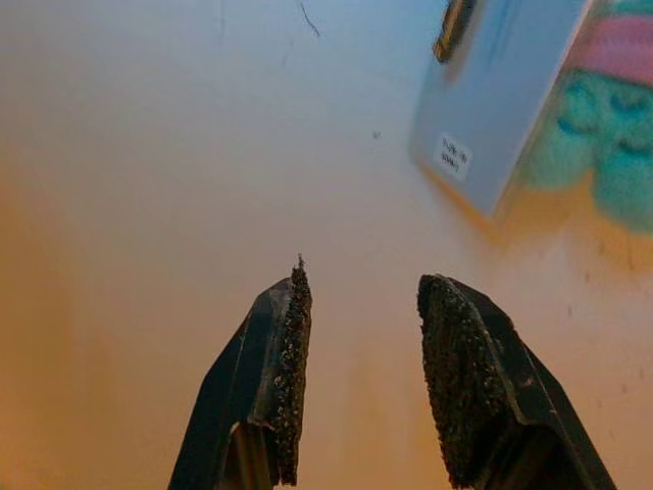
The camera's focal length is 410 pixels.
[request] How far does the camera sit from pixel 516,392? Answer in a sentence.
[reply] The depth is 69 mm.
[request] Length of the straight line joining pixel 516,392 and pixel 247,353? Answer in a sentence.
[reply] That's roughly 48 mm.
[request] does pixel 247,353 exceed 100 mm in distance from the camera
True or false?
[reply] false
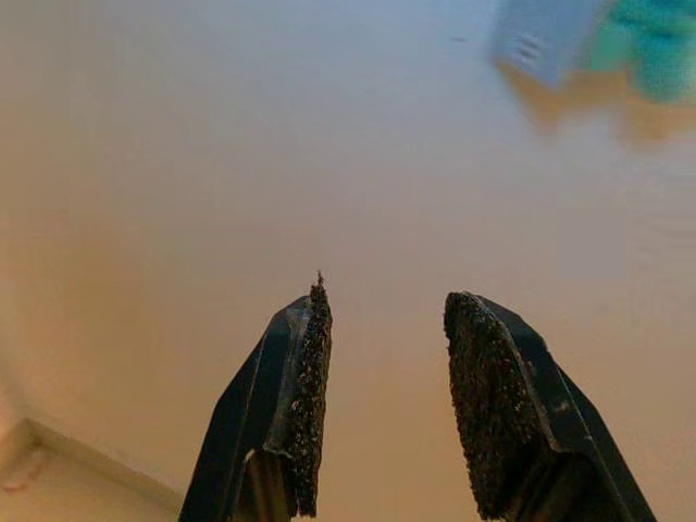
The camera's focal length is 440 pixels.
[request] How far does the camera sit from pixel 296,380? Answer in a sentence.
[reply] The depth is 76 mm.
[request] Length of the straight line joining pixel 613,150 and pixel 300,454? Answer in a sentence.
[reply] That's roughly 196 mm.
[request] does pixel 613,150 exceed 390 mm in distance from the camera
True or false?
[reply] false
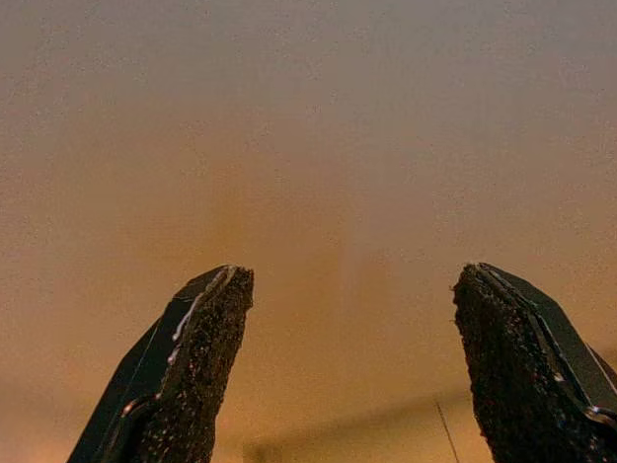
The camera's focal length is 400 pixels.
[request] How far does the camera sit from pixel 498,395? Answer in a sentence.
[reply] The depth is 82 mm.
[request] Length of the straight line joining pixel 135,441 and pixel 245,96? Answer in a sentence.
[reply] That's roughly 107 mm.
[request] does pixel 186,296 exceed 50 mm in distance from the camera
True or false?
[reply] true
